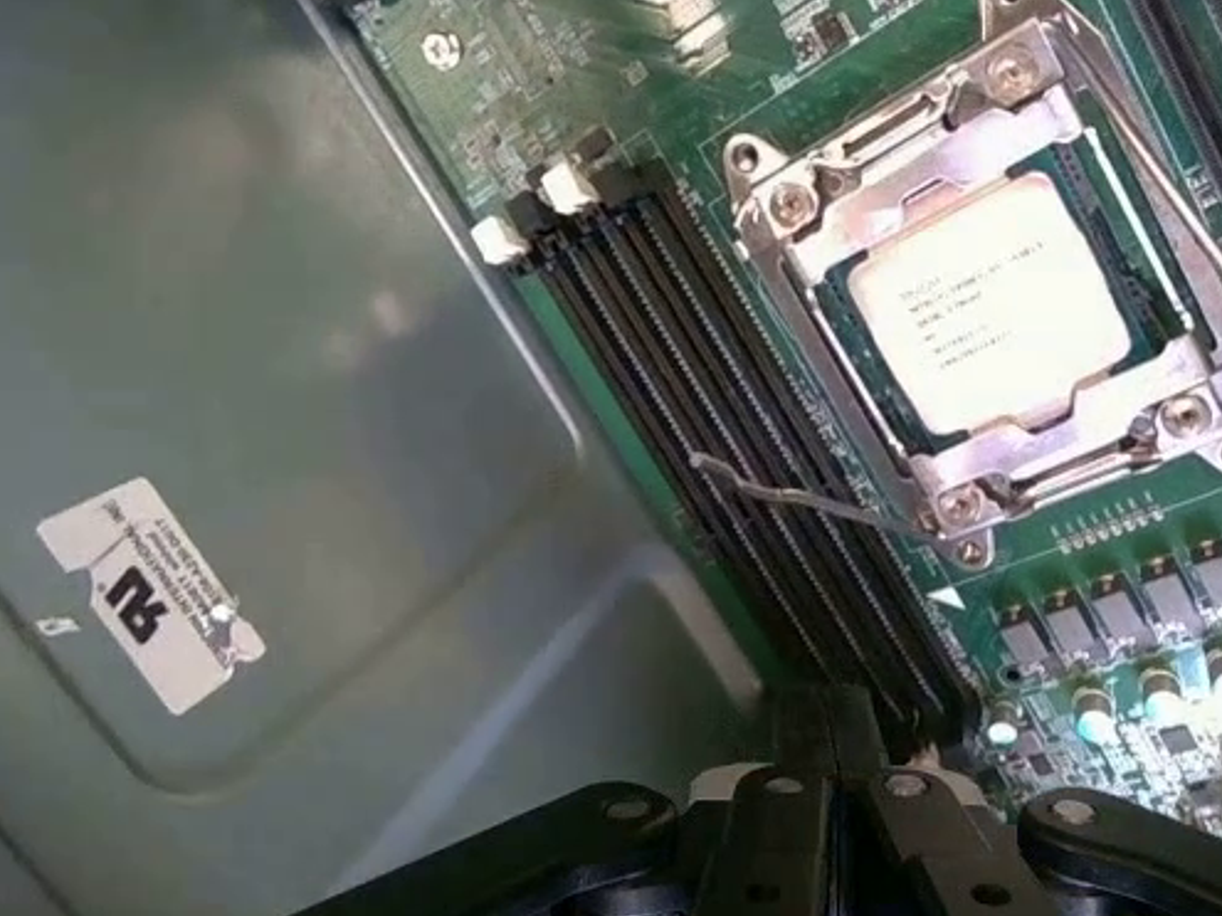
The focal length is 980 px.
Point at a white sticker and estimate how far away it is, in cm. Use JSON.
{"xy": [156, 596], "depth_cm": 13.0}
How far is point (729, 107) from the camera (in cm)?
18.8
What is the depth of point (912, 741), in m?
0.22
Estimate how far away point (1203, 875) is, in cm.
8.9
